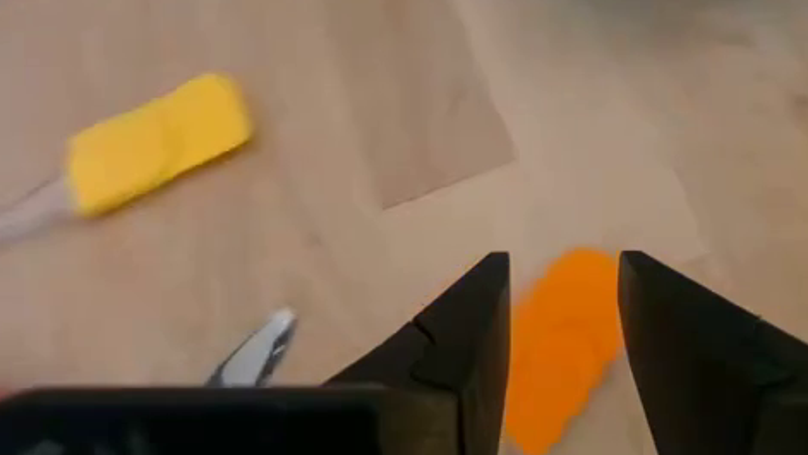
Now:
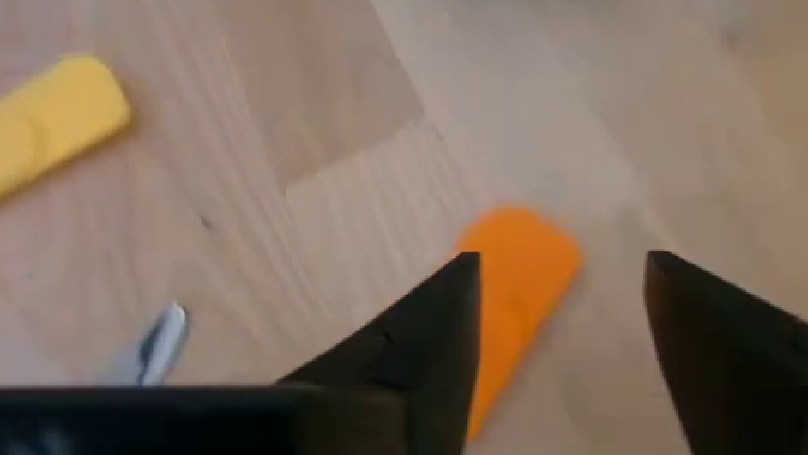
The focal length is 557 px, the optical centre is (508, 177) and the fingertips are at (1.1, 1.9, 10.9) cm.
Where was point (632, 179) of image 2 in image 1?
[699, 230]
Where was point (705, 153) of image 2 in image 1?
[768, 213]
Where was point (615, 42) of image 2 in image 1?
[691, 99]
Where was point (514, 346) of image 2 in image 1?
[590, 376]
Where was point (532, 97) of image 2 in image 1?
[611, 144]
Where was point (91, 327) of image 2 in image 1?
[212, 323]
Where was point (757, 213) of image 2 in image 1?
out of view
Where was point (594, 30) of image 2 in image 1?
[672, 86]
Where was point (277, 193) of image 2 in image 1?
[376, 214]
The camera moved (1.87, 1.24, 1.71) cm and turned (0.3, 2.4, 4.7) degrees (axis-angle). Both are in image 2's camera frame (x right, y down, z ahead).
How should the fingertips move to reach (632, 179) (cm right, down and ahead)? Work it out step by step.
In image 1: (699, 230)
Lens distortion: small
Corrected for the turn = (699, 230) rotated by (-0.3, -2.4, -4.7) degrees = (677, 218)
Parallax in x = 677 - 632 = 45 px
Pixels from centre = 677 - 508 = 169 px
Depth = (focal length * move right - pixels from centre * move ahead) / parallax = (557 * 1.87 - 169 * 1.71) / 45 = (1041.59 - 288.99) / 45 = 752.6 / 45 = 16.7 cm
Right of the camera = (x - centre x) * depth / focal length = (632 - 508) * 16.7 / 557 = 3.7 cm
Down from the camera = (y - centre y) * depth / focal length = (179 - 177) * 16.7 / 557 = 0.1 cm
From the fingertips = (right, down, depth) - fingertips = (3.7, 0.1, 16.7) - (1.1, 1.9, 10.9) = (2.6, -1.8, 5.8) cm
If I closed now, would that point be between the fingertips? no
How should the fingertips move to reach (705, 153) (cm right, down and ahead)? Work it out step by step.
In image 1: (768, 213)
Lens distortion: small
Corrected for the turn = (768, 213) rotated by (-0.3, -2.4, -4.7) degrees = (742, 195)
Parallax in y = 195 - 153 = 42 px
Pixels from centre = 195 - 177 = 18 px
Depth = (focal length * move down - pixels from centre * move ahead) / parallax = (557 * 1.24 - 18 * 1.71) / 42 = (690.68 - 30.78) / 42 = 659.9 / 42 = 15.7 cm
Right of the camera = (x - centre x) * depth / focal length = (705 - 508) * 15.7 / 557 = 5.6 cm
Down from the camera = (y - centre y) * depth / focal length = (153 - 177) * 15.7 / 557 = -0.7 cm
From the fingertips = (right, down, depth) - fingertips = (5.6, -0.7, 15.7) - (1.1, 1.9, 10.9) = (4.5, -2.6, 4.8) cm
If I closed now, would that point be between the fingertips? no
